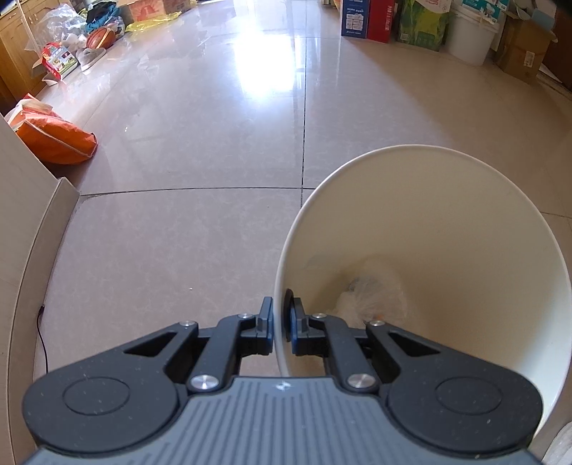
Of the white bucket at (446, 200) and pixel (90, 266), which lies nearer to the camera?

The white bucket at (446, 200)

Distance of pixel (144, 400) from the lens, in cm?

Approximately 5.0 centimetres

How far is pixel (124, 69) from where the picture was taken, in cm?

Approximately 88.0 centimetres

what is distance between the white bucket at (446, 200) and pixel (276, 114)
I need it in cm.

Approximately 51.6 centimetres

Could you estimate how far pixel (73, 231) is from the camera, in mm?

Approximately 493 millimetres

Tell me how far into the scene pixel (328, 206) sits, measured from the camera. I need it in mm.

Approximately 180 millimetres

